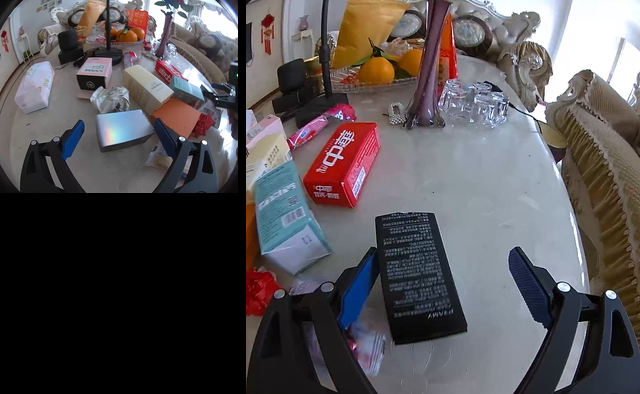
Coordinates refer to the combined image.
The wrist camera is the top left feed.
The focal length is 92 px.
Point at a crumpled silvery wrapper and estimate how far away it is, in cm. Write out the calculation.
Position in the image: (110, 99)
Edge pixels: (90, 101), (128, 97)
Apparent size = sqrt((128 - 90)**2 + (101 - 97)**2) = 38 px
Physical size ~ 5.8 cm
Distance = focal length * physical size / apparent size = 92 * 5.8 / 38 = 14.0 cm
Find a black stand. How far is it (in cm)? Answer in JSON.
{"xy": [108, 51], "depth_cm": 28.6}
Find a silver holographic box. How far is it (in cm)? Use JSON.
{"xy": [123, 127], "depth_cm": 10.4}
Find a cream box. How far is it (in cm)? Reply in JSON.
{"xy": [147, 87], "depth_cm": 14.1}
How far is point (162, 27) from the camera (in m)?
0.964
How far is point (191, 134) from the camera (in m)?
0.115
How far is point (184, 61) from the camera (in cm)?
34.3
